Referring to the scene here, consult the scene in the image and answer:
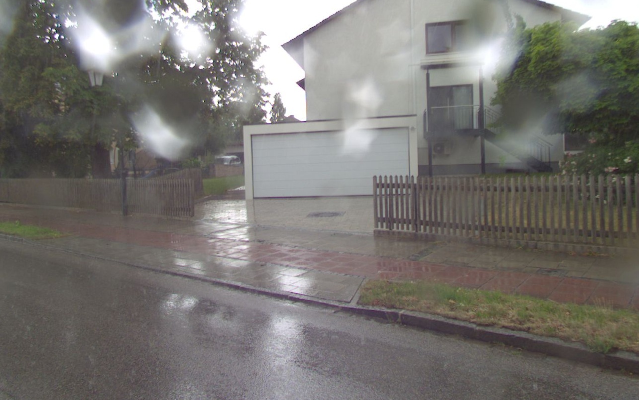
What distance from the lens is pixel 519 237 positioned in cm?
808

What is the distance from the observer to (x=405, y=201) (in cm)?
918

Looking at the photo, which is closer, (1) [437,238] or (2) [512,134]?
(1) [437,238]

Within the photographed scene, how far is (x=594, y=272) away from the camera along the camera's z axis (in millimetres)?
7337

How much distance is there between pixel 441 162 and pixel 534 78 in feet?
37.8

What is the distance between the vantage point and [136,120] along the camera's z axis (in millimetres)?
18532

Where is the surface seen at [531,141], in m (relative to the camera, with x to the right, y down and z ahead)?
(7.43, -2.02, 18.09)

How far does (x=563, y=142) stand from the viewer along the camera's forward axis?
2171cm

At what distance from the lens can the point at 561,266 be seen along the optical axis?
7656 millimetres

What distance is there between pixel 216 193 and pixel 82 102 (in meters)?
5.69

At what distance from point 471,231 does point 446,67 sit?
12.9 metres

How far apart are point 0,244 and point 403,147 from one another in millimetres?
11992

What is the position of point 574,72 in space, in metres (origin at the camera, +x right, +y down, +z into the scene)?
(5.18, -2.54, 10.47)

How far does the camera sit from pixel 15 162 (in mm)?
20903

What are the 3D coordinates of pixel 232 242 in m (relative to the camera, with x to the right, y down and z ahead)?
(-1.69, 0.79, 9.46)

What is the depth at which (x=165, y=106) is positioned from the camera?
1959 centimetres

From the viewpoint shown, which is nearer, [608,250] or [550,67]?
[608,250]

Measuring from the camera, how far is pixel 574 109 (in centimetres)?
1052

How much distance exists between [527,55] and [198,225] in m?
8.47

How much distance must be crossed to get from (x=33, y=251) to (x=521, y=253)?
894cm

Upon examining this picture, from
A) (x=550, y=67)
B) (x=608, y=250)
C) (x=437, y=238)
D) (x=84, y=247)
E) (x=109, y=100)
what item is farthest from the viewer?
(x=109, y=100)

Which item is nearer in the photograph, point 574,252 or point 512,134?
point 574,252

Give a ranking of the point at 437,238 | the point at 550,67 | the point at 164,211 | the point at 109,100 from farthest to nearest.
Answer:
the point at 109,100
the point at 164,211
the point at 550,67
the point at 437,238
